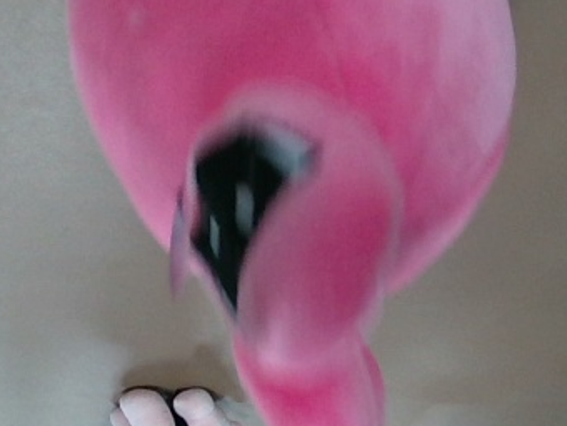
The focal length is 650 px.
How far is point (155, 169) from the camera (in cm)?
18.8
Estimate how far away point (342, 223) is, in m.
0.148
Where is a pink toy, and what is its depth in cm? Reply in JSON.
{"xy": [294, 49], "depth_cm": 16.2}
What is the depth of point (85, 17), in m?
0.190
